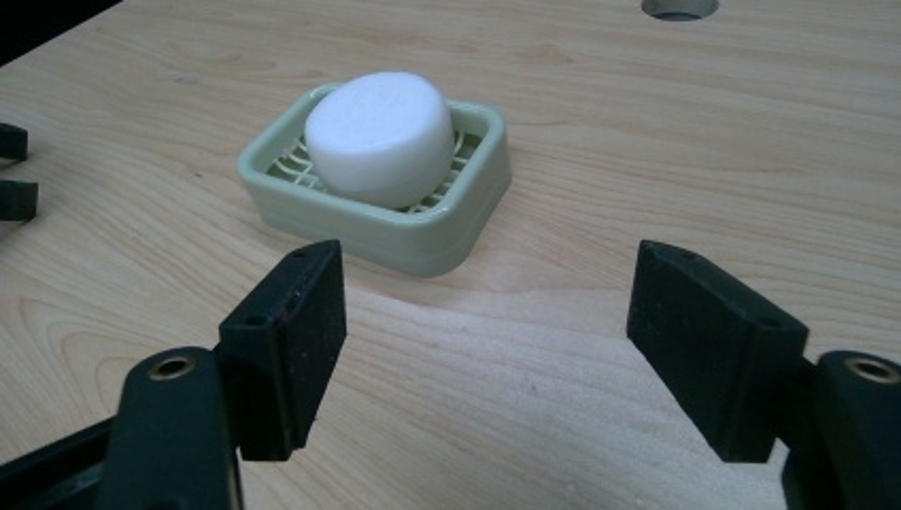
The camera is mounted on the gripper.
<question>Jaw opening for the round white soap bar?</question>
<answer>About 6.3 centimeters.</answer>
